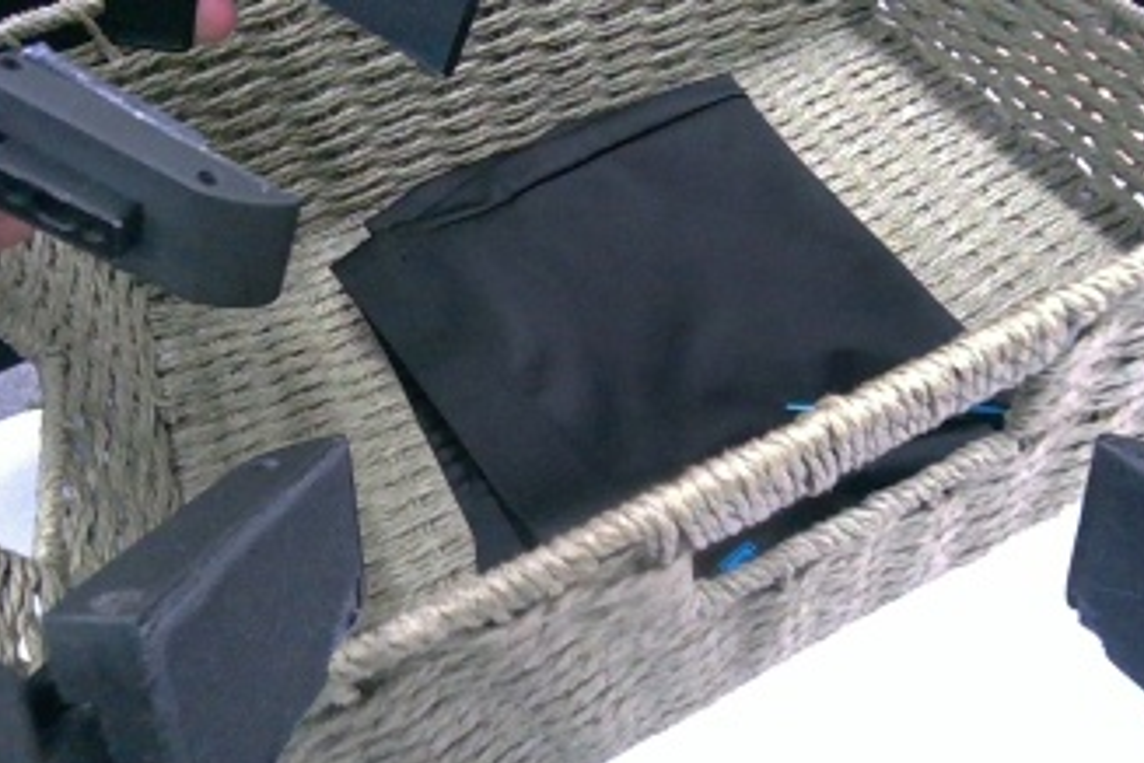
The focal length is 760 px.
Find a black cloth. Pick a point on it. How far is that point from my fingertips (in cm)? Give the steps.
Where the fingertips would meet: pixel (702, 463), depth ≈ 11.2 cm
Black cloth: pixel (624, 288), depth ≈ 27.4 cm
Forward = object depth - fingertip depth = 27.4 - 11.2 = 16.2 cm
Right of the fingertips ≈ -1.5 cm
Down from the fingertips ≈ -5.3 cm
Distance = √(forward² + right² + down²) = √(16.2² + (-1.5)² + (-5.3)²) = 17.1 cm
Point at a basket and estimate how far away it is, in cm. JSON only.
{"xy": [1110, 166], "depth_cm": 29.0}
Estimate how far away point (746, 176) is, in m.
0.295
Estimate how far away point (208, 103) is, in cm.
28.0
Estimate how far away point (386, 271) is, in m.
0.271
